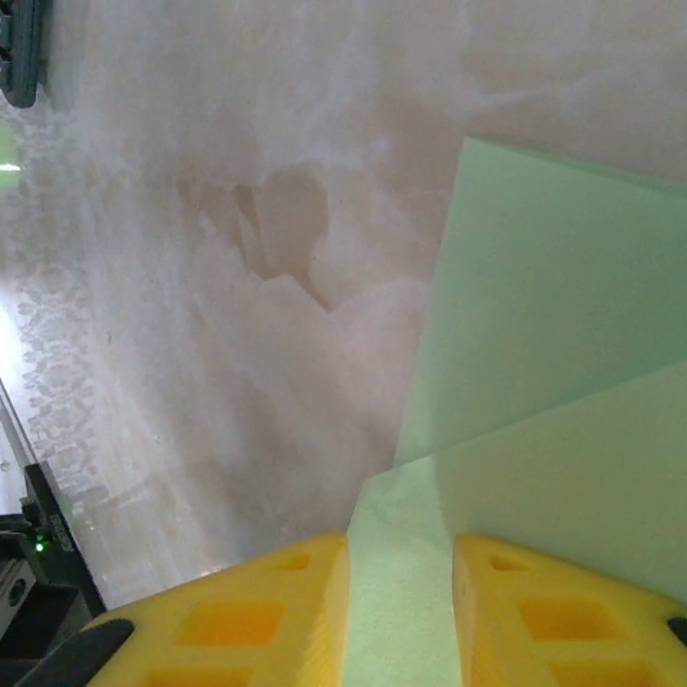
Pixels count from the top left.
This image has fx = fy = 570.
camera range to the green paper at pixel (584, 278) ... 7.1 cm.
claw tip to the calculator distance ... 27.4 cm.
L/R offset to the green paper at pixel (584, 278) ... 2.2 cm to the right.
